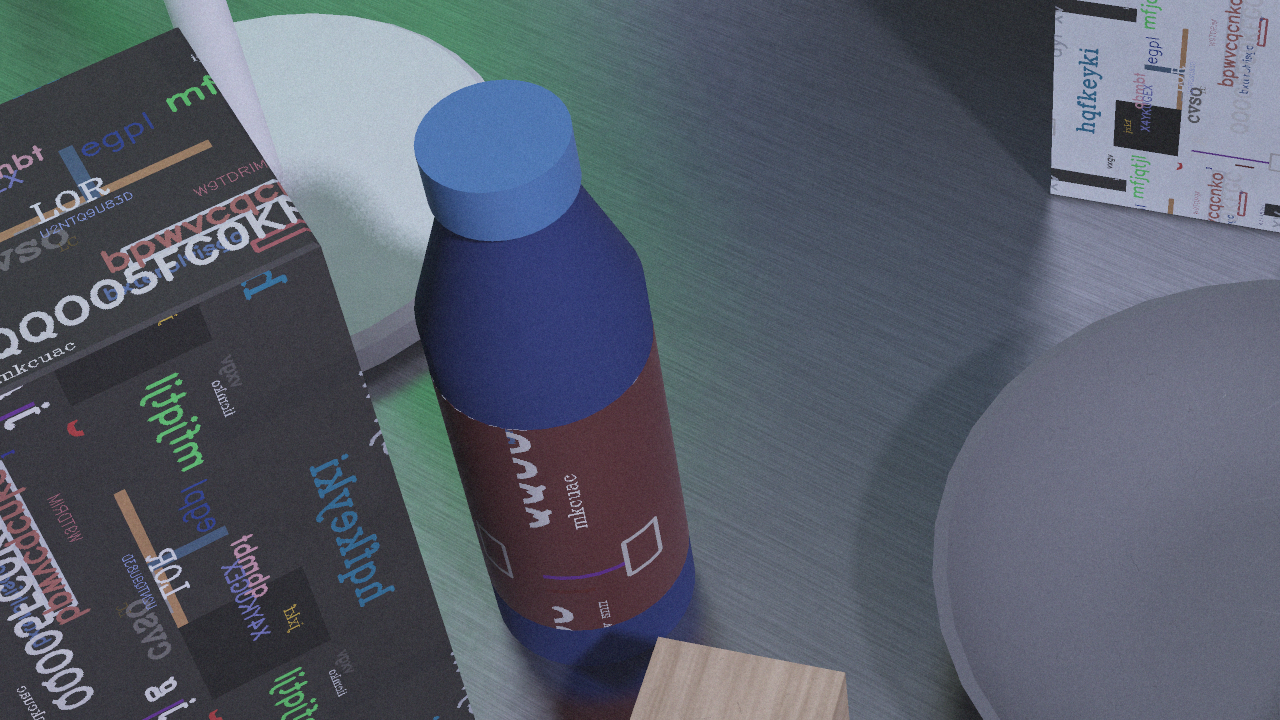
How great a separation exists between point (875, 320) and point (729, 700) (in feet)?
0.47

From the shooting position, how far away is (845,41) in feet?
2.15

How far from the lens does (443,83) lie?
0.64 meters

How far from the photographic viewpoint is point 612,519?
1.612 ft

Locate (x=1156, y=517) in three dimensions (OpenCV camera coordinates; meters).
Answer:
(0.119, 0.036, 0.533)

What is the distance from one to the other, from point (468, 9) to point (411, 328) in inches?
5.16

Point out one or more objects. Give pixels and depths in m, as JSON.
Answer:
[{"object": "bottle", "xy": [549, 381], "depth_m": 0.453}]

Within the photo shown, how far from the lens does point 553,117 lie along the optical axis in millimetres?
435

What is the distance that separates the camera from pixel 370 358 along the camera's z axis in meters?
0.59

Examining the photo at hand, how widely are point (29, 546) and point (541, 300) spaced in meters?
0.11

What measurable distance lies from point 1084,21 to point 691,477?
0.14 meters

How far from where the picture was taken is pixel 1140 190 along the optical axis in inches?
23.42

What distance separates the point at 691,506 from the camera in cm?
55.6

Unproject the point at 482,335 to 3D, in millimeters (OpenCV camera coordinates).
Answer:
(-31, -5, 449)

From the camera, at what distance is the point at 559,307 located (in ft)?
1.46

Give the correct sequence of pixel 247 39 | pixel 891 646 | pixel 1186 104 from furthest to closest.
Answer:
1. pixel 247 39
2. pixel 1186 104
3. pixel 891 646

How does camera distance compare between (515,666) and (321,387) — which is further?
(515,666)

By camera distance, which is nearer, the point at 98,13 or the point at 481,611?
the point at 481,611
